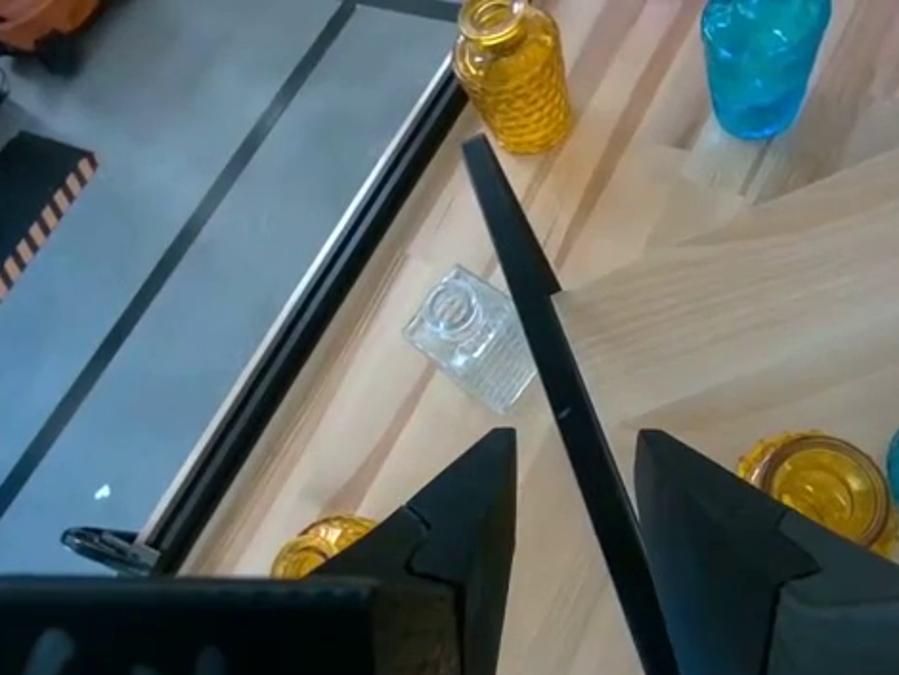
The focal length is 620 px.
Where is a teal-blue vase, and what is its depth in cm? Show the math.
Position in the image: (764, 35)
Edges: (706, 69), (811, 69)
Apparent size = 811 - 706 = 105 px
Real size ~ 6.0 cm
Distance = focal length * real size / apparent size = 620 * 6.0 / 105 = 35.4 cm
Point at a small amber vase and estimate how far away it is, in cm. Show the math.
Position in the image: (509, 67)
Edges: (462, 83), (562, 66)
Apparent size = sqrt((562 - 462)**2 + (83 - 66)**2) = 101 px
Real size ~ 6.6 cm
Distance = focal length * real size / apparent size = 620 * 6.6 / 101 = 40.5 cm
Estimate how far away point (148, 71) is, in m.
2.130
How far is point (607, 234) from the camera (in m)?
0.414
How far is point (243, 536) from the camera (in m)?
0.400
